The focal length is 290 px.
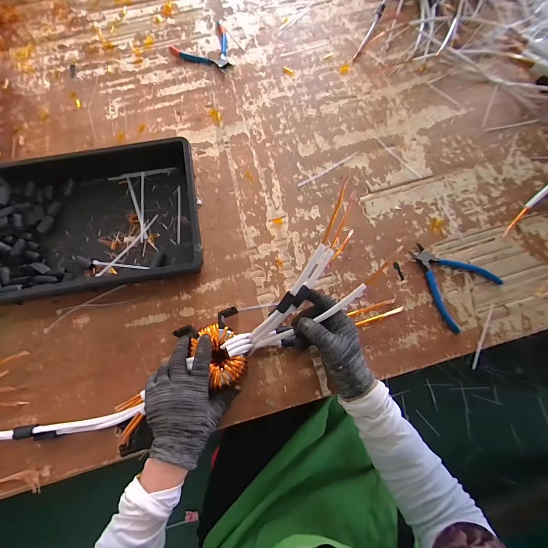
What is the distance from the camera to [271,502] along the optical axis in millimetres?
448

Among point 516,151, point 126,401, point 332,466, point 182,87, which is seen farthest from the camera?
point 182,87

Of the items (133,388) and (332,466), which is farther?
(332,466)

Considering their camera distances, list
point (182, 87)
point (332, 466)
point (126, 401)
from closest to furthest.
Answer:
1. point (126, 401)
2. point (332, 466)
3. point (182, 87)

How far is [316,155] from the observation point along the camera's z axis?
0.563m

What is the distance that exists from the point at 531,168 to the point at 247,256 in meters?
0.551

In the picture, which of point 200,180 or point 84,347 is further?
point 200,180

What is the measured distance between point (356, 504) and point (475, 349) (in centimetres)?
31.2

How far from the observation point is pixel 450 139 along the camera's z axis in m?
0.567

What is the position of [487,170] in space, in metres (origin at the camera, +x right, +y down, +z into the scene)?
(0.402, -0.195, 0.545)

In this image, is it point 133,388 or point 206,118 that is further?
point 206,118

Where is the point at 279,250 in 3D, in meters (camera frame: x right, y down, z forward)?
(0.009, -0.041, 0.509)

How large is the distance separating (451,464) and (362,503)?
0.936 metres

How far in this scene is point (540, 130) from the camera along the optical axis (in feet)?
1.824

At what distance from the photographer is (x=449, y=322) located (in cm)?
46.9

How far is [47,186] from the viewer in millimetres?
530

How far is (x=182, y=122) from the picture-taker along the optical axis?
0.594 meters

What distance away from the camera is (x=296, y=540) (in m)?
0.318

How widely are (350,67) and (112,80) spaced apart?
51.7cm

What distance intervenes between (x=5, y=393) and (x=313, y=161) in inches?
25.17

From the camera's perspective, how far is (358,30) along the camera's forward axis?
0.662 metres

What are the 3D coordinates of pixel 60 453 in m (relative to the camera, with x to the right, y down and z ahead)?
(-0.306, 0.259, 0.416)

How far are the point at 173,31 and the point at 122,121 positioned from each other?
0.266 m
